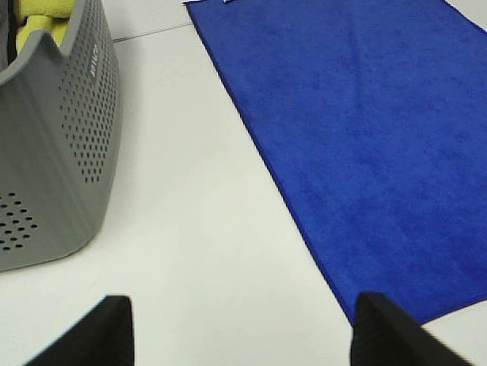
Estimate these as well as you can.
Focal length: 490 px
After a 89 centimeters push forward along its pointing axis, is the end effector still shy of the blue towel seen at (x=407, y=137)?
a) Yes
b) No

b

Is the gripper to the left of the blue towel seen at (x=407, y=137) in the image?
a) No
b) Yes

b

